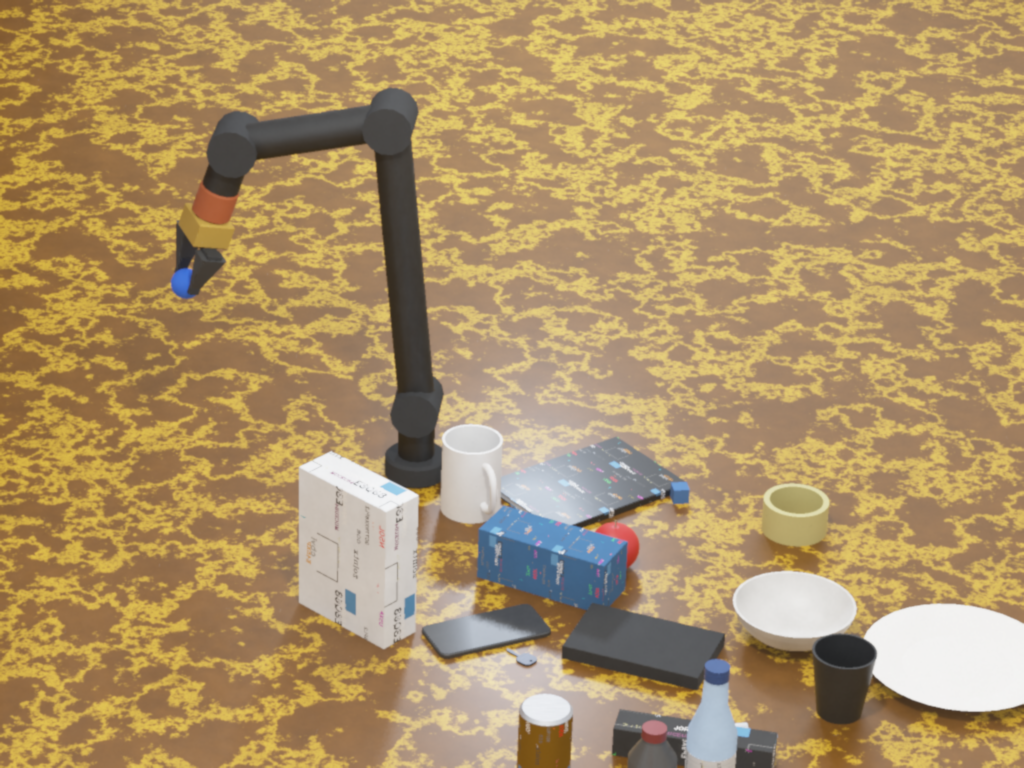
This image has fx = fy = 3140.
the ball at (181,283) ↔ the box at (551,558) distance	0.7 metres
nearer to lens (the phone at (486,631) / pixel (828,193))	The phone at (486,631)
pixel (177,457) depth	4.6 metres
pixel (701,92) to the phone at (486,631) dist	1.9 metres
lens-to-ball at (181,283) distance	4.4 metres
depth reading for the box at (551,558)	4.2 metres
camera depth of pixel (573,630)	4.2 metres
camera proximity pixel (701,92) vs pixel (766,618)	Pixel (766,618)
